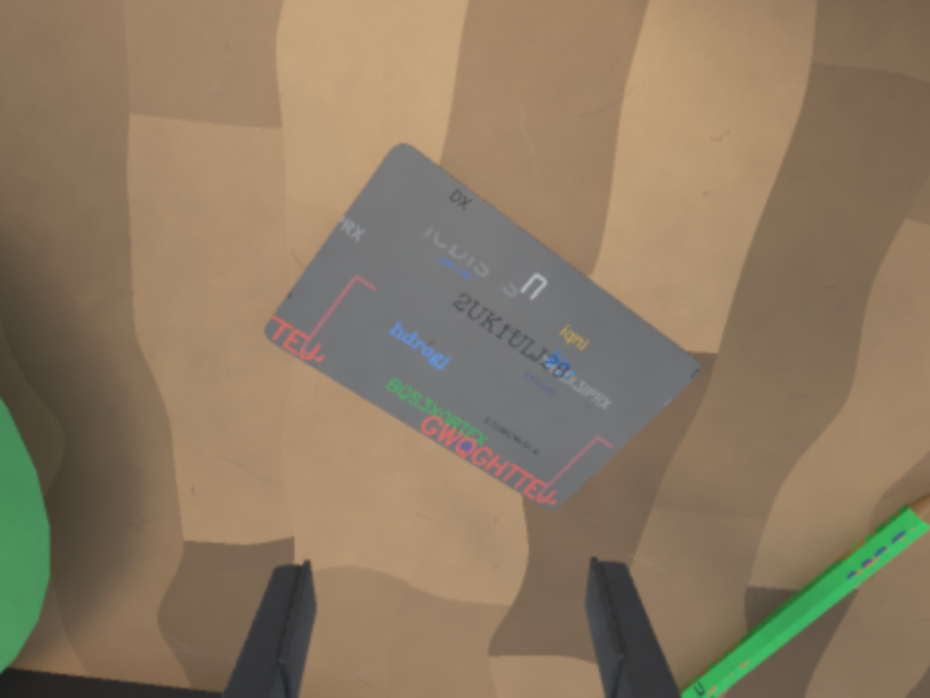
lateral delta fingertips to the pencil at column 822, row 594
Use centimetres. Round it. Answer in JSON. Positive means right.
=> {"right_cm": 10}
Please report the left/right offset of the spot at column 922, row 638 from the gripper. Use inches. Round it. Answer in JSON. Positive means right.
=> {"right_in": 5}
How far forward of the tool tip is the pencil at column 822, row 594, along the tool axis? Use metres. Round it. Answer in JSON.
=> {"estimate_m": 0.05}
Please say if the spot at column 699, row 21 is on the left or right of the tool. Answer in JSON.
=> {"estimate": "right"}
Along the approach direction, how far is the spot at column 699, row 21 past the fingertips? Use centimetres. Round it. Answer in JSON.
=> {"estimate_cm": 6}
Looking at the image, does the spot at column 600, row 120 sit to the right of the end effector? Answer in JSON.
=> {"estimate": true}
